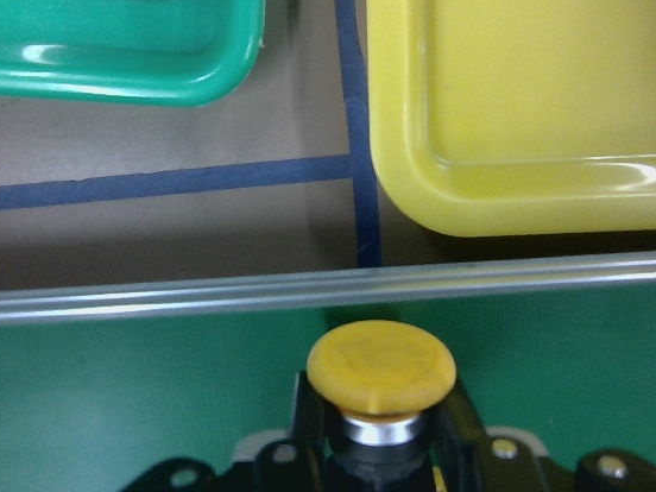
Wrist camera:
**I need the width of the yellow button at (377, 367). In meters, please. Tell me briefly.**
To fit around the yellow button at (377, 367), the fingers should spread 0.039 m.

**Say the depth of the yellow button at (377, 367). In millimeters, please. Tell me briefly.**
From where the picture was taken, the yellow button at (377, 367) is about 144 mm away.

